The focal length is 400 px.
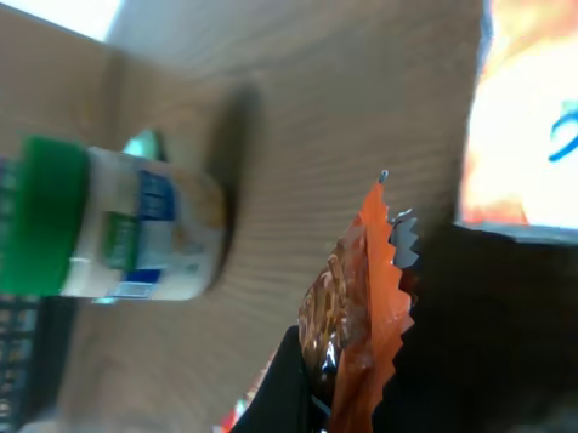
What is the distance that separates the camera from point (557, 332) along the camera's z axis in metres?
0.065

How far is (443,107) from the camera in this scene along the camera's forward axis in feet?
0.308

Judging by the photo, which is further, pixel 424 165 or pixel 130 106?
pixel 130 106

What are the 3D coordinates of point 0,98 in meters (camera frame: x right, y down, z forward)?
(-0.568, -0.234, 0.825)

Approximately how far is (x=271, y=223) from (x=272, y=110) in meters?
0.051

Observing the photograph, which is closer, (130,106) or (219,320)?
(219,320)

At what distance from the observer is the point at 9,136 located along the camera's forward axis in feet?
2.731

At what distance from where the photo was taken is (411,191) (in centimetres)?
9.8

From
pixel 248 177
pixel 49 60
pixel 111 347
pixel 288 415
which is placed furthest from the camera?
pixel 49 60

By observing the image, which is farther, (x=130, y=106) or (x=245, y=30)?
(x=130, y=106)

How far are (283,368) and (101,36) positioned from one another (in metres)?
1.008

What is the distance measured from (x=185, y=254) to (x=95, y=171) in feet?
0.157

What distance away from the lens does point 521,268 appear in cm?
7.2

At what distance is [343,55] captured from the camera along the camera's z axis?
0.134m

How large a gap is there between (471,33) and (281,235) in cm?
9.0

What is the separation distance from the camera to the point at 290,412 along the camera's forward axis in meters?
0.062

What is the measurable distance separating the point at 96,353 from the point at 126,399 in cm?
13.6

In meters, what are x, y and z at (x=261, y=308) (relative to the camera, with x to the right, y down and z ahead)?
(-0.010, 0.035, 0.151)

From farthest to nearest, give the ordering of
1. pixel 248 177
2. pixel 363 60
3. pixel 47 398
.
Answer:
1. pixel 47 398
2. pixel 248 177
3. pixel 363 60

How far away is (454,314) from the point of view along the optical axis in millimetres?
83

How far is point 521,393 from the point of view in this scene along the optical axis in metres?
0.069

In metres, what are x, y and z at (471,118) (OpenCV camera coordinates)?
(0.040, -0.022, 0.083)

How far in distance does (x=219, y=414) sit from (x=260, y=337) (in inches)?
1.81
